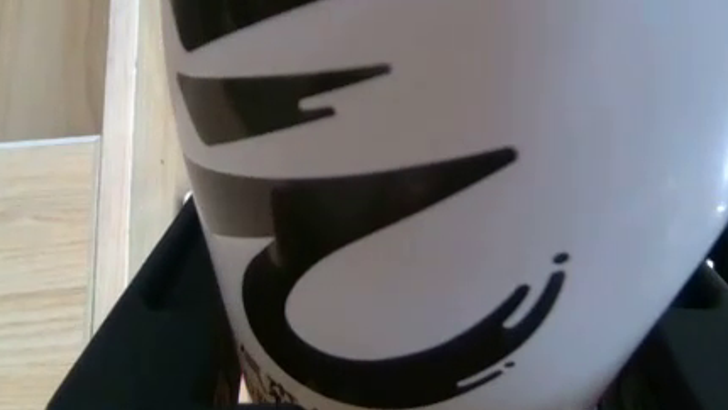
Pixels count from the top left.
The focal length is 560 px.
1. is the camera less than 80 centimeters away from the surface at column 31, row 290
Yes.
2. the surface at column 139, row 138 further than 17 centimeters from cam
Yes.
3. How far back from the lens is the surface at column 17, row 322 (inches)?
Approximately 12.4 inches.
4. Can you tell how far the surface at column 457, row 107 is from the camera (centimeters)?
Estimated at 5.1 centimeters.
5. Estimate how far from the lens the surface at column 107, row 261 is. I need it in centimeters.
32.3 centimeters or so.
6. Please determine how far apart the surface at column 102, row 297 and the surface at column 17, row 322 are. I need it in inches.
They're about 1.9 inches apart.
